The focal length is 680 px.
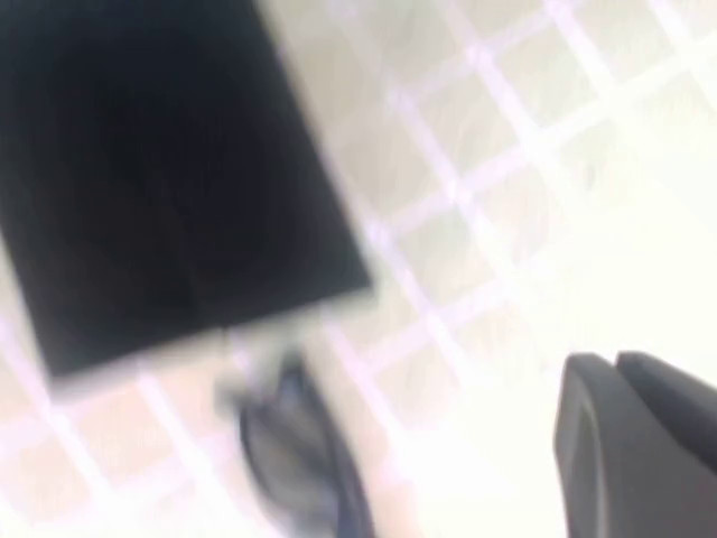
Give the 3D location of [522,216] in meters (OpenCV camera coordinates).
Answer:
(0.073, -0.029, 0.298)

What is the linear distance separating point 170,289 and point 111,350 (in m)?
0.03

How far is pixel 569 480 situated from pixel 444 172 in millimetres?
205

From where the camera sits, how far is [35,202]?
0.834ft

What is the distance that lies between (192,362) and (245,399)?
28 millimetres

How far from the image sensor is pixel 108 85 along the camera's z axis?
25.5 cm

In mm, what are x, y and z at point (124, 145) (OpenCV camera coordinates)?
(-86, -51, 254)

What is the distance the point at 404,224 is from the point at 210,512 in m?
0.15

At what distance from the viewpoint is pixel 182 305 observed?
0.826ft

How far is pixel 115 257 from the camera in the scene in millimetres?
252

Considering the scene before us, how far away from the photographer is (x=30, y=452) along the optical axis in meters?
0.30

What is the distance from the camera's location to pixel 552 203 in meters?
0.30

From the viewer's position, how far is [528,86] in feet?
0.98

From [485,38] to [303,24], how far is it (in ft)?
0.26

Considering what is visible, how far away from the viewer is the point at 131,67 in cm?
25.5

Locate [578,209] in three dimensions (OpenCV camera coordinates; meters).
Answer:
(0.097, -0.033, 0.298)

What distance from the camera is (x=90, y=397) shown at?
0.973ft

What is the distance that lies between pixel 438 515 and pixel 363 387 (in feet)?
0.21
